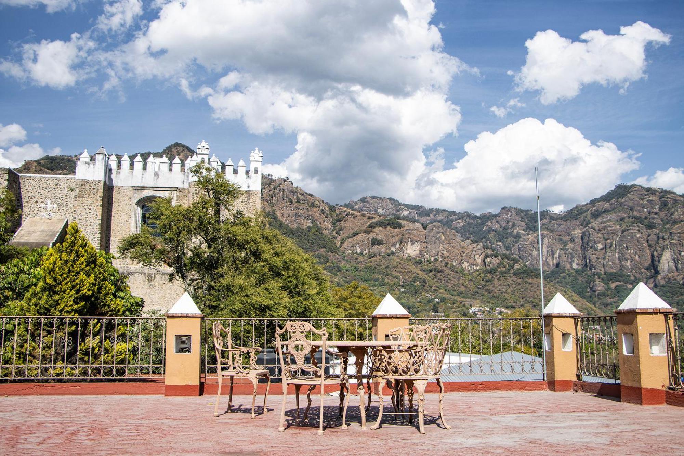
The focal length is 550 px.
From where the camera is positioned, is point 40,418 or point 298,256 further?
point 298,256

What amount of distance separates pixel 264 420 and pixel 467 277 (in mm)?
68060

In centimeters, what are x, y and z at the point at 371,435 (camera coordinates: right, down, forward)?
(26, 182, 482)

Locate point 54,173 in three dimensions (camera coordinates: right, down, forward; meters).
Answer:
(-27.21, -5.15, 52.19)

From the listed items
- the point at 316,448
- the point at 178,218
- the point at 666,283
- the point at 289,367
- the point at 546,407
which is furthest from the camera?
the point at 666,283

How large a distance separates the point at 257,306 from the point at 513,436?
1483cm

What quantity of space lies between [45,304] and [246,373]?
9829 millimetres

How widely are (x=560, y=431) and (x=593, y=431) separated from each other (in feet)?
0.96

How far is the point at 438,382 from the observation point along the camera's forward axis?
532 cm

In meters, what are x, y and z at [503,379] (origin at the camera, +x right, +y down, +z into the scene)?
(2.48, 2.32, 8.44)

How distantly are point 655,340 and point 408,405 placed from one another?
308 cm

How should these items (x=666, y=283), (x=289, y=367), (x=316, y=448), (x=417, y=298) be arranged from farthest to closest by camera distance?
(x=666, y=283)
(x=417, y=298)
(x=289, y=367)
(x=316, y=448)

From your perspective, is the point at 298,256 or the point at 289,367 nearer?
the point at 289,367

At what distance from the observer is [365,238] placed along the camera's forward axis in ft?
261

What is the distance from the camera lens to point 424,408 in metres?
6.38

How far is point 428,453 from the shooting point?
13.2 feet

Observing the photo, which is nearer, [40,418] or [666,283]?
[40,418]

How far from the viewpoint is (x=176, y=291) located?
2762 cm

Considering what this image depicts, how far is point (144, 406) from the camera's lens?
6562 mm

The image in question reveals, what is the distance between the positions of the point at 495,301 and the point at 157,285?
4308 cm

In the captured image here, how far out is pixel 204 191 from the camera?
22781 mm

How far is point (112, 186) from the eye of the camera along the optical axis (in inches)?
1283

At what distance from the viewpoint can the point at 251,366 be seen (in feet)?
20.2
